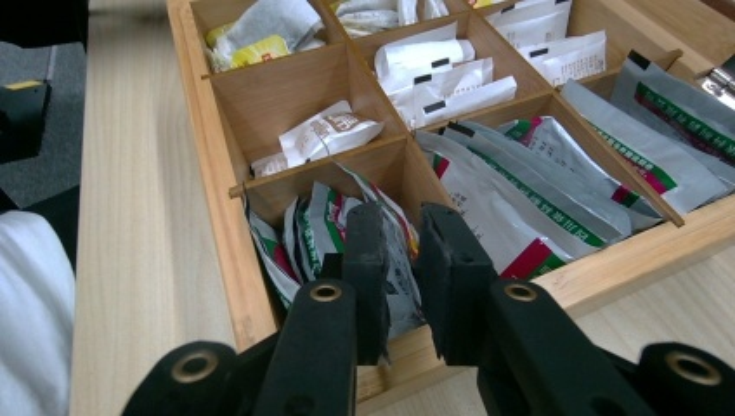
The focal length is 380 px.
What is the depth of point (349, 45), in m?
0.184
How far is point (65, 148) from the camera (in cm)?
105.6
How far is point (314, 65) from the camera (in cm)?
18.9
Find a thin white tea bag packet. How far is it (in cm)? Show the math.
Pixel: (676, 177)
Endpoints: (577, 83), (705, 202)
Size in the image = sqrt((705 - 577)**2 + (202 - 83)**2) = 175 px
Real size ~ 6.3 cm
Depth = focal length * real size / size in the image = 380 * 6.3 / 175 = 13.7 cm
